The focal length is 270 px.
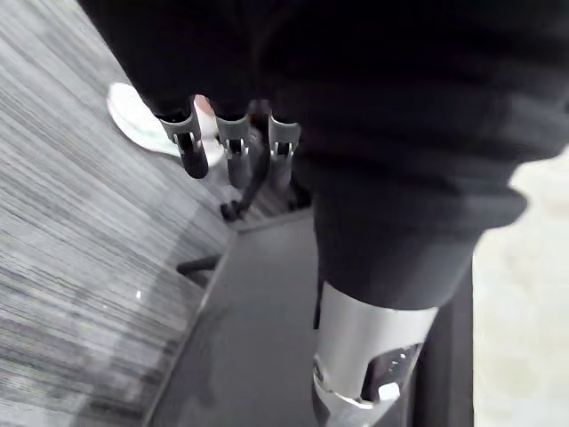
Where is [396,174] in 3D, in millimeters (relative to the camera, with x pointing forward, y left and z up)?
(51, -20, 9)

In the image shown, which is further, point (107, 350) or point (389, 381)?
point (107, 350)

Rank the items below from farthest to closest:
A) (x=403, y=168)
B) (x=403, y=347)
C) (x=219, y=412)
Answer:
1. (x=219, y=412)
2. (x=403, y=347)
3. (x=403, y=168)

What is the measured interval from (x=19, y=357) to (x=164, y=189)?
1.361 ft

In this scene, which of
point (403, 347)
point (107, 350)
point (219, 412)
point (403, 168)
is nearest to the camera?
point (403, 168)

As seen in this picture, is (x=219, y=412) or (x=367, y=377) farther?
(x=219, y=412)

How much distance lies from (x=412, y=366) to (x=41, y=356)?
2.137 ft

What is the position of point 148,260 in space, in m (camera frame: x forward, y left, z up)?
(0.633, 0.333, -0.090)

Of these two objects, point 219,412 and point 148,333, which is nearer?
point 219,412

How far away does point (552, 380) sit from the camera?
141mm

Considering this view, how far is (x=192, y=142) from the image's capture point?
139 mm

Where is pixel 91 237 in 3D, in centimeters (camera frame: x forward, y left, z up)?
(55.3, 40.9, -3.1)

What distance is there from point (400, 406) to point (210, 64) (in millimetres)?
215

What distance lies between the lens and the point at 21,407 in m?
0.445

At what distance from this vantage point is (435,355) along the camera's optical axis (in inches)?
7.09

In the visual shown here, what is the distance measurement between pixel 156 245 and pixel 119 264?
0.287ft

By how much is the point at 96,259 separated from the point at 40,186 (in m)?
0.168

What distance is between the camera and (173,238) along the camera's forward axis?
683 mm

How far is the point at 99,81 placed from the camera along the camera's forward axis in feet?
2.003

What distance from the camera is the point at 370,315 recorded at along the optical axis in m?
0.067

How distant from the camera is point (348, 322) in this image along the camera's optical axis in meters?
0.071

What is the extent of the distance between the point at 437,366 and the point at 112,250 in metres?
0.628

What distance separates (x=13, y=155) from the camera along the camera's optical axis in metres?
0.484
